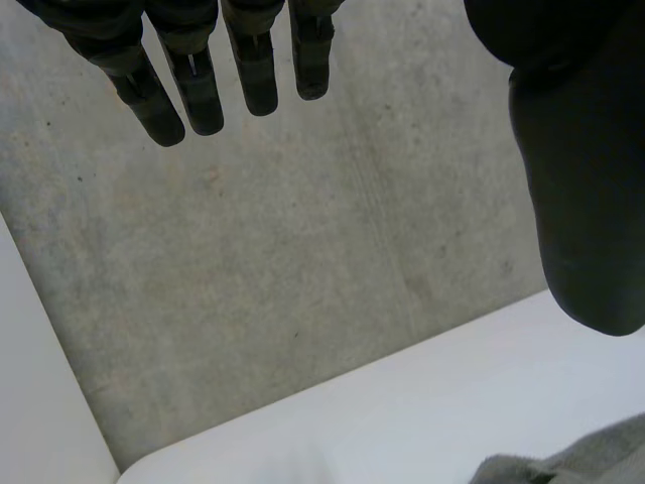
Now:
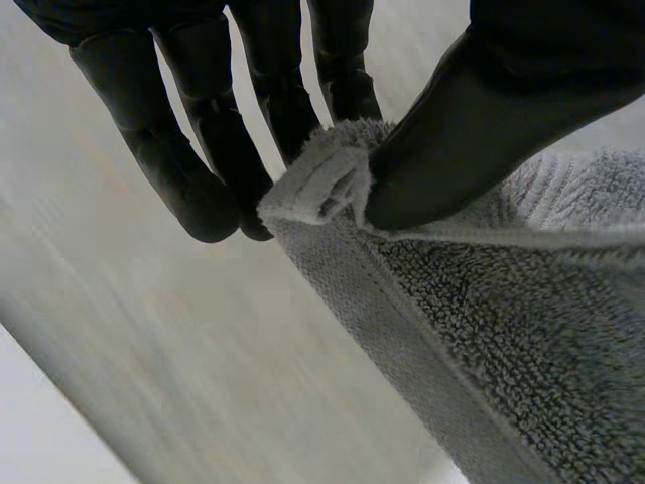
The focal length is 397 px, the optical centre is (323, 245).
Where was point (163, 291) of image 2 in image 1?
[118, 186]
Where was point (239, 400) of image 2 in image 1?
[149, 290]
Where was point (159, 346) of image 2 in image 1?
[100, 226]
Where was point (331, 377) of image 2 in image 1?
[226, 299]
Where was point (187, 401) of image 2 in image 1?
[108, 277]
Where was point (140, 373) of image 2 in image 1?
[78, 242]
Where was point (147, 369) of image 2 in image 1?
[84, 241]
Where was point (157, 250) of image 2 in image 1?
[125, 152]
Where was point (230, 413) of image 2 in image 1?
[138, 297]
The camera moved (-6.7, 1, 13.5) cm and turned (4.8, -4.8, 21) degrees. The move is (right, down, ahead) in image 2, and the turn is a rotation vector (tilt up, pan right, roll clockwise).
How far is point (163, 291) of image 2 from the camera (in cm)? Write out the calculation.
Match in image 1: (118, 186)
Lens distortion: small
Corrected for the turn = (118, 186) rotated by (-4.8, 4.8, -21) degrees = (157, 289)
Parallax in x = 157 - 163 = -6 px, too small to triangulate
Estimated depth ≈ 52.2 cm
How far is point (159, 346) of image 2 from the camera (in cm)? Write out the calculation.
Match in image 1: (100, 226)
Lens distortion: small
Corrected for the turn = (100, 226) rotated by (-4.8, 4.8, -21) degrees = (153, 331)
Parallax in y = 331 - 346 = -15 px
Pixels from centre = 331 - 245 = 86 px
Depth = (focal length * move down - pixels from centre * move ahead) / parallax = (397 * 1 - 86 * 13.5) / (-15) = (397 - 1161) / (-15) = -764 / (-15) = 50.9 cm
